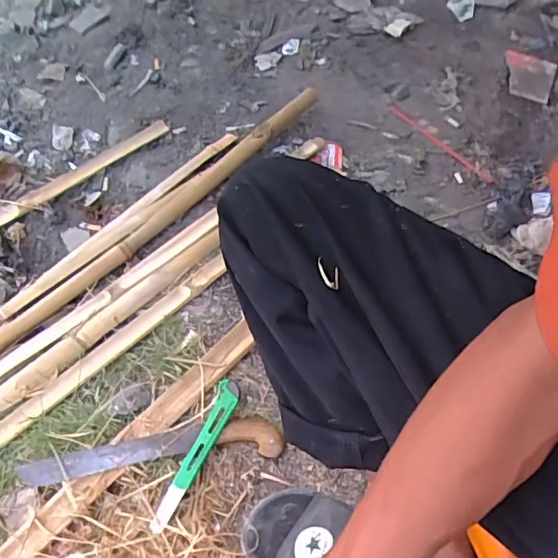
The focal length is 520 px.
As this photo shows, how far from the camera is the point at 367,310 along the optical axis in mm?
394

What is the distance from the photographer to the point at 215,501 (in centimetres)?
62.8

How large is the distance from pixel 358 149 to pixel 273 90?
0.792ft

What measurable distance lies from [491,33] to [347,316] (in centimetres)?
98.3

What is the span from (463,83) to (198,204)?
0.58 meters

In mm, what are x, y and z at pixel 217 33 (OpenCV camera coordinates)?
(-142, -566, 1208)

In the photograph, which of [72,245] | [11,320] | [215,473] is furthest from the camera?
[72,245]

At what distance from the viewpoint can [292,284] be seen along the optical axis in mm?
430

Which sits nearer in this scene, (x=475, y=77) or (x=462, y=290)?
(x=462, y=290)

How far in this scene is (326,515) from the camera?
0.56 m

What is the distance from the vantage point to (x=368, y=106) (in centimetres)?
102.0

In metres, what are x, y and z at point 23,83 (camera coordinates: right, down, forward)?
(-0.539, -0.412, 1.094)

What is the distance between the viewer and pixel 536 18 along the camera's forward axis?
112.2cm

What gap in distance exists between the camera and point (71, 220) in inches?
34.56

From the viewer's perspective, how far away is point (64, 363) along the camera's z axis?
70.9 centimetres

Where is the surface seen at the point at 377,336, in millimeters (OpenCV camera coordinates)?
(73, 43, 386)

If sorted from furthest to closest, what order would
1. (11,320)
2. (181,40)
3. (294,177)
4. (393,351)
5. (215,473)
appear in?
(181,40) > (11,320) > (215,473) > (294,177) > (393,351)

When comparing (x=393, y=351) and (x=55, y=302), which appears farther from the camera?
(x=55, y=302)

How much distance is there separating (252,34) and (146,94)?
1.050 ft

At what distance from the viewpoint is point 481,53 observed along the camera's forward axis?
3.565 feet

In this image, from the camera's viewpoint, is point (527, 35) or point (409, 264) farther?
point (527, 35)

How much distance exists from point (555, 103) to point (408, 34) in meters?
0.32
